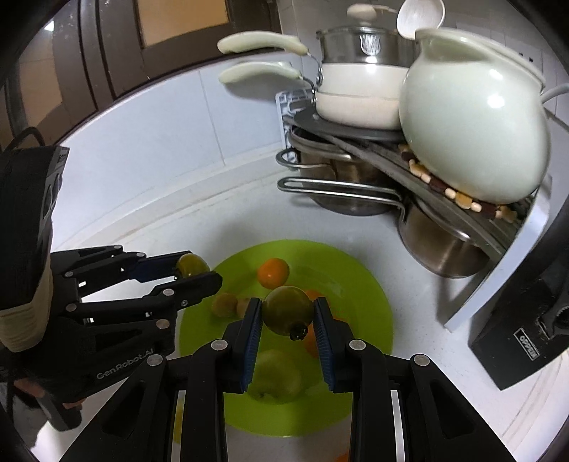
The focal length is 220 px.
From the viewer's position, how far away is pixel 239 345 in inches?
3.12

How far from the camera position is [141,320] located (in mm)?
91

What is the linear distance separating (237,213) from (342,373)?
1.100ft

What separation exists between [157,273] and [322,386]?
6.75 inches

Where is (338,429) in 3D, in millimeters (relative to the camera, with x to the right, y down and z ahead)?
(46, 168, 141)

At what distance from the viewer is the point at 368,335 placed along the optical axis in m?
0.19

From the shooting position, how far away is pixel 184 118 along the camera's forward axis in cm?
30.7

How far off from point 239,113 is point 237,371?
402mm

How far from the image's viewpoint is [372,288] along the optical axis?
0.717 feet

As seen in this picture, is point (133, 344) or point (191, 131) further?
point (191, 131)

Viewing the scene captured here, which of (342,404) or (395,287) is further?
(395,287)

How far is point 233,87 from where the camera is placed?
1.000 ft

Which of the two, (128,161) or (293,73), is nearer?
(293,73)

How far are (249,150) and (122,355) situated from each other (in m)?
0.41

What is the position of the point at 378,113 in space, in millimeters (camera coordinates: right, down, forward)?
(105, -153, 208)

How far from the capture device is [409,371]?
0.06 m

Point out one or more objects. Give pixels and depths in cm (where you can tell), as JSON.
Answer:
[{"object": "black knife block", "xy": [526, 341]}, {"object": "pale yellow-green fruit", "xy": [276, 373], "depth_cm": 14.4}]

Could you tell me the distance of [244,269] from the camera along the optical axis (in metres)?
0.27
